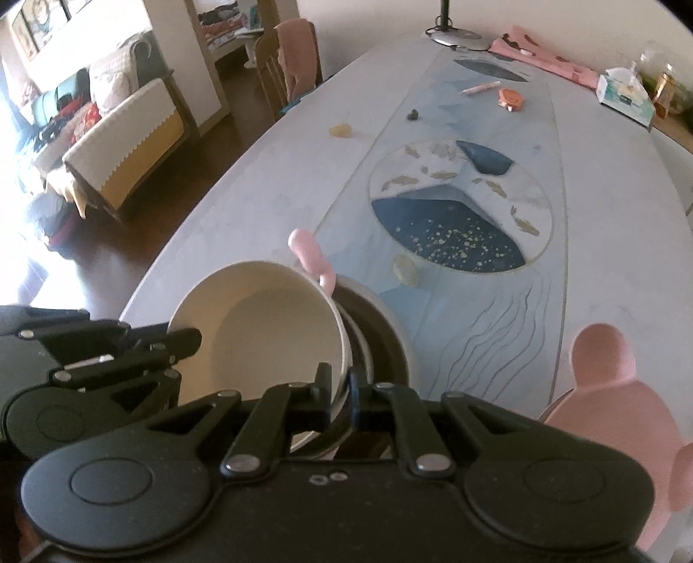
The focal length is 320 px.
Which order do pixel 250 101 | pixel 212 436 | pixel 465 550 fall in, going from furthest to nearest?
1. pixel 250 101
2. pixel 212 436
3. pixel 465 550

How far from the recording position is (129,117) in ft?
4.110

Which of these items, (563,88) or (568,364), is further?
(563,88)

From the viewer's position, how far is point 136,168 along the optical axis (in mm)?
1445

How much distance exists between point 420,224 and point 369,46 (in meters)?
1.098

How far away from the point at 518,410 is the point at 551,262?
0.176m

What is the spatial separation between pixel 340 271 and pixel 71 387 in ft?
0.900

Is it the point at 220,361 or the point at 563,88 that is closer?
the point at 220,361

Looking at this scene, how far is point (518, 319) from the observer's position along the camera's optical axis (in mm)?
284

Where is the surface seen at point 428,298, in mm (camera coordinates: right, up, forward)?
(86, -4, 308)

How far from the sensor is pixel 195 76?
1.607m

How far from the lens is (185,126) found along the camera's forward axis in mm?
1655

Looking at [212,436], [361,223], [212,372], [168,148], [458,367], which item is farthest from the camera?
[168,148]

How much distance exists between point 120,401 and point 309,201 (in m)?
0.338

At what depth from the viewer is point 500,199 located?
0.363 meters

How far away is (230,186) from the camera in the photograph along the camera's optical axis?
0.428m

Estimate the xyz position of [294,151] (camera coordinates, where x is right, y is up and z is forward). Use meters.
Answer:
(-0.069, 0.215, 0.451)

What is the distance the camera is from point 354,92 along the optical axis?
53.8cm

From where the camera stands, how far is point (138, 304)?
34.6 centimetres

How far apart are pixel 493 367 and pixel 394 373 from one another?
0.356 ft

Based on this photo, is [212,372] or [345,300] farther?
[345,300]

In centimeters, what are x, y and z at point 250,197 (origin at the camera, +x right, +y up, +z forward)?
(-12.1, 13.1, 41.0)

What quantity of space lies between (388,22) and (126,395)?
1.319m
